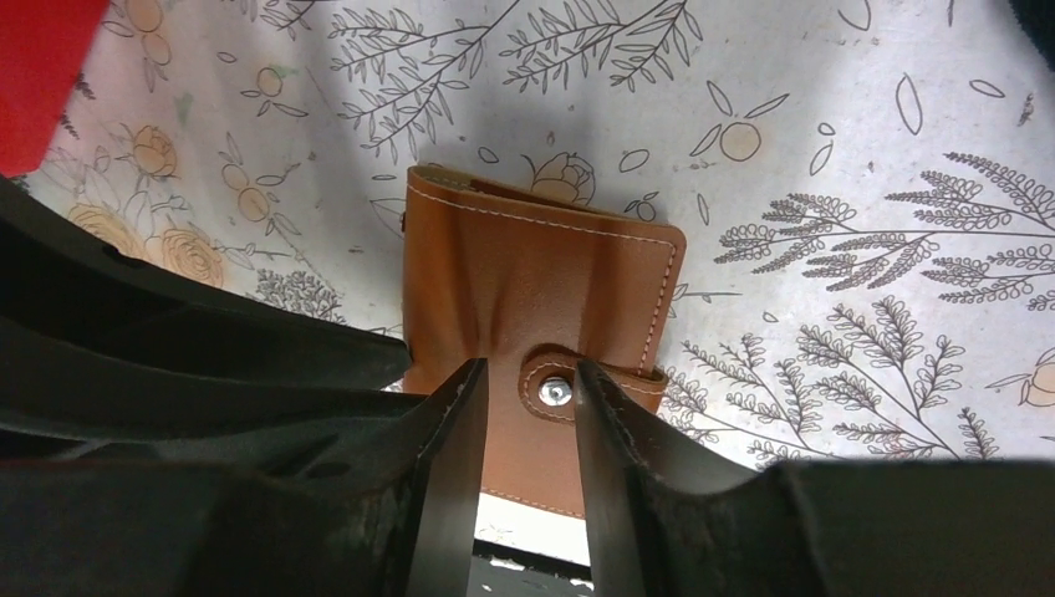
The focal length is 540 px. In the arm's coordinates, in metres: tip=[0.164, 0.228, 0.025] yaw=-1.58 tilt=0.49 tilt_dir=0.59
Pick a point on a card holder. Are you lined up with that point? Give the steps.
Card holder: at (540, 276)
Spot straight below the gripper: (538, 355)
Offset right in the picture ≈ 0.001 m
Offset up in the picture ≈ 0.025 m
Picture right, in the arm's axes = (cos(yaw), sin(yaw)) = (cos(-1.58), sin(-1.58)) = (-0.009, -1.000)
Picture up, in the arm's axes = (-sin(yaw), cos(yaw)) = (1.000, -0.009)
Move = offset right × picture right + offset up × picture up = 0.001 × (-0.009, -1.000) + 0.025 × (1.000, -0.009) = (0.025, -0.001) m
New position = tip + move = (0.164, 0.228) + (0.025, -0.001) = (0.189, 0.227) m
Length of the move = √(0.025² + (-0.001)²) = 0.025 m
Lined up (within 0.02 m)? 0.025 ≥ 0.02, so no
